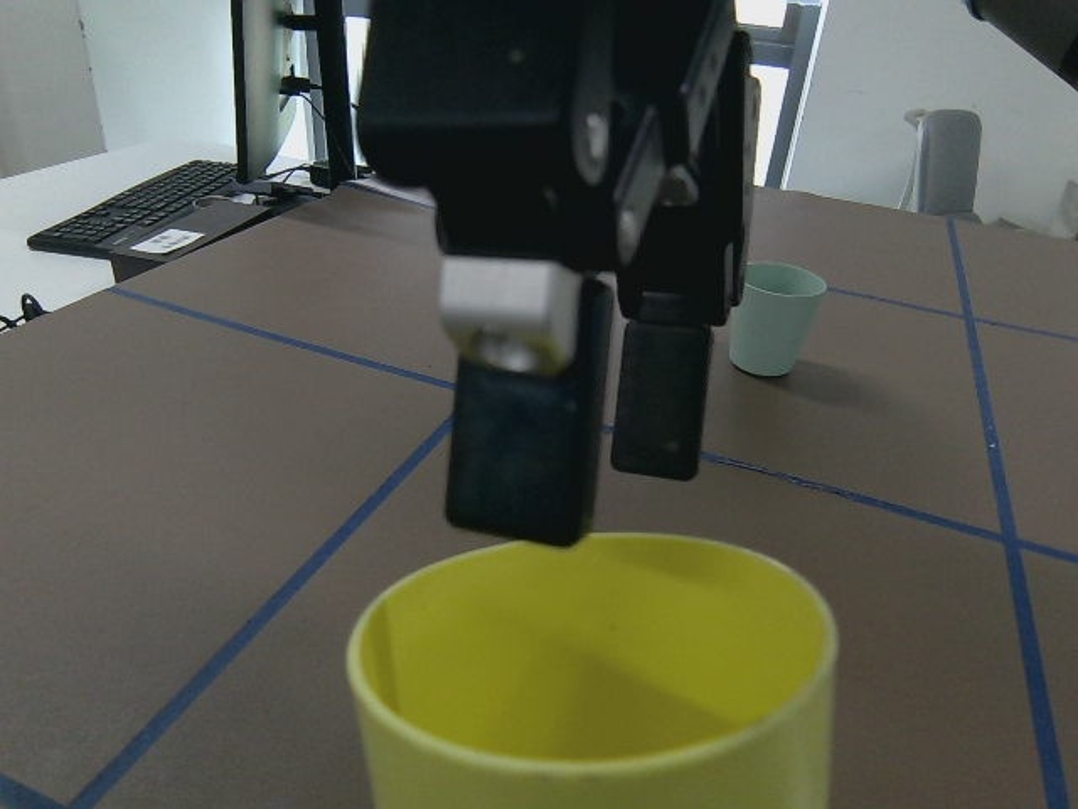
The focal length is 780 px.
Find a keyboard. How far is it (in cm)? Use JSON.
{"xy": [159, 201], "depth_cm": 116.6}
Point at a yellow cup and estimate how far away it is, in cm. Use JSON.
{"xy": [619, 669], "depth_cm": 15.7}
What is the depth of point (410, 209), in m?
1.01
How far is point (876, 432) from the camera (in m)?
0.64
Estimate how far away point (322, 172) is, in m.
1.19
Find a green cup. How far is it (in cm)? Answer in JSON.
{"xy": [772, 319], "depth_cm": 66.5}
